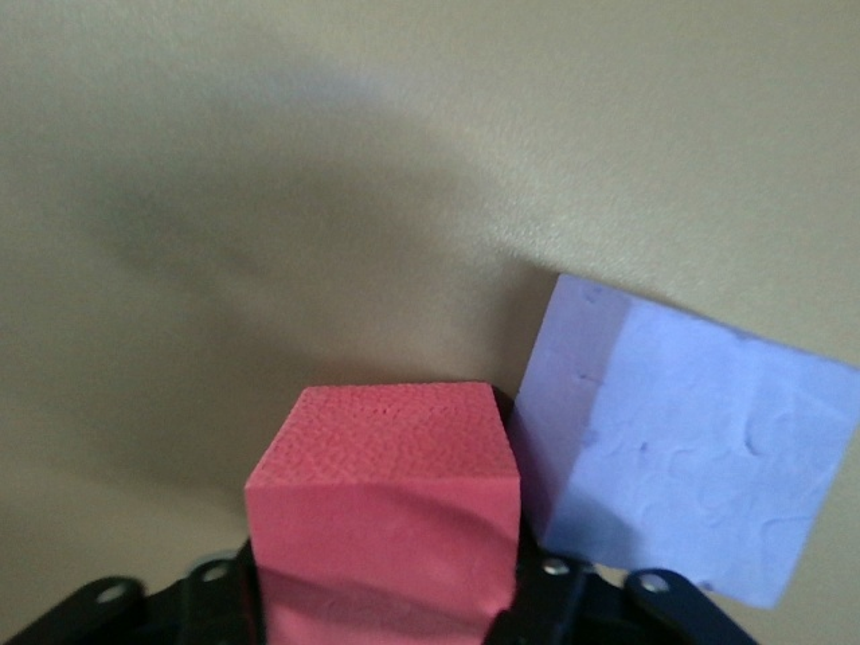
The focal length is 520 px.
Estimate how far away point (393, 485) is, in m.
0.110
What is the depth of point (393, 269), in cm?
15.9
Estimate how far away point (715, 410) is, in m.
0.111
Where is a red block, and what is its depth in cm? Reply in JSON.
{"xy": [383, 491], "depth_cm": 11.0}
